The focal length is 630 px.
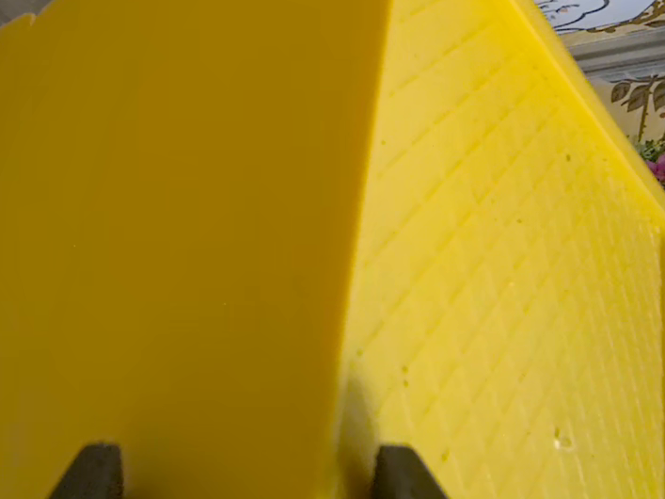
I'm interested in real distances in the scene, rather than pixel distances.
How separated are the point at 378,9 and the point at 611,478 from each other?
133 millimetres

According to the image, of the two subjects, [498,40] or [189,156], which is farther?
[498,40]

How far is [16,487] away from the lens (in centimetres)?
12.9

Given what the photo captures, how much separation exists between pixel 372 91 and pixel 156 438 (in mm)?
66

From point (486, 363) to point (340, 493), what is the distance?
49mm

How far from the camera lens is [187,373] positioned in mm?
111

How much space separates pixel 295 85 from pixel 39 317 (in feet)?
0.26

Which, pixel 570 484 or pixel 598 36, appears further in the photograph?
pixel 598 36

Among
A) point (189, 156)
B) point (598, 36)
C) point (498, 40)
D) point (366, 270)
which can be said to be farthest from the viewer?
point (598, 36)

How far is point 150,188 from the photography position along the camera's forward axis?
0.13 metres

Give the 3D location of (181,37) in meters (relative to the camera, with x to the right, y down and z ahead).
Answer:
(-0.036, -0.047, 0.140)

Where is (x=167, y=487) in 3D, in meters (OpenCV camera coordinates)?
(-0.027, 0.035, 0.106)

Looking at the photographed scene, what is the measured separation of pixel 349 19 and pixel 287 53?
1.4 cm

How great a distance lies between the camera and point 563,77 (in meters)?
0.17

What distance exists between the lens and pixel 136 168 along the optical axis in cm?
13.5

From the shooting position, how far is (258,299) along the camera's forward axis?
0.11m

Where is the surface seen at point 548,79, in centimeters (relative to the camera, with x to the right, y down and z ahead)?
(5.5, -4.2, 17.0)

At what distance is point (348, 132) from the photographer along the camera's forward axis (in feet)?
0.34

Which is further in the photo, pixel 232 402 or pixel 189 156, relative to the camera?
pixel 189 156

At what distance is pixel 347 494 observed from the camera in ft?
0.31

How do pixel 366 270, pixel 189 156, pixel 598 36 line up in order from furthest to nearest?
1. pixel 598 36
2. pixel 189 156
3. pixel 366 270

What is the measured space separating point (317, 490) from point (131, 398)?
0.142 ft

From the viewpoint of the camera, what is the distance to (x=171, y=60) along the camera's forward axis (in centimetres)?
13.9
